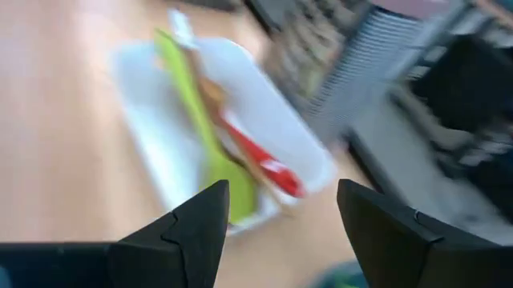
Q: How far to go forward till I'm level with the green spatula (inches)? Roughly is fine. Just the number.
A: 5
